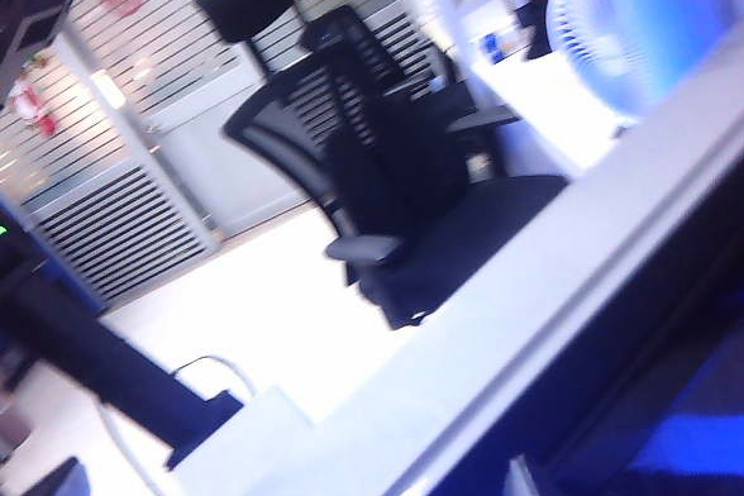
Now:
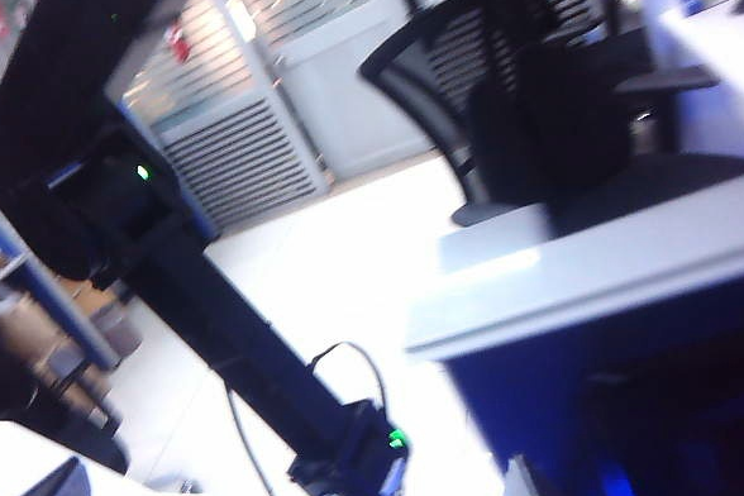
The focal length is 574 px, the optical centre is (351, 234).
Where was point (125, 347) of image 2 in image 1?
[16, 436]
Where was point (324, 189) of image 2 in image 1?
[214, 247]
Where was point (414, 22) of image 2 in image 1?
[269, 84]
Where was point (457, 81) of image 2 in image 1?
[314, 132]
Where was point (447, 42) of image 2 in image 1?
[302, 100]
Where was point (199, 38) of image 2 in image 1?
[65, 113]
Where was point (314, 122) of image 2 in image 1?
[195, 183]
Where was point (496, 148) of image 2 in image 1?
[356, 188]
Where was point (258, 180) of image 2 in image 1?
[144, 247]
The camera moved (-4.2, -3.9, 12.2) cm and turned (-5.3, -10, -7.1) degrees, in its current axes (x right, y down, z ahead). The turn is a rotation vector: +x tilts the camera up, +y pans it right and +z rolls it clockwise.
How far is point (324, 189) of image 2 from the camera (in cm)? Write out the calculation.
Same point in image 1: (214, 247)
Lens distortion: small
Without the rotation = (214, 247) rotated by (5.3, 10, 7.1) degrees = (319, 184)
Disparity in x = 319 - 324 = -5 px, too small to triangulate
Depth by eye: about 377.9 cm
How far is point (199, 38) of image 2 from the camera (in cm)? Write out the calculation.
Same point in image 1: (65, 113)
Lens distortion: small
Without the rotation = (65, 113) rotated by (5.3, 10, 7.1) degrees = (195, 39)
Disparity in x = 195 - 199 = -4 px, too small to triangulate
Depth by eye: about 350.5 cm
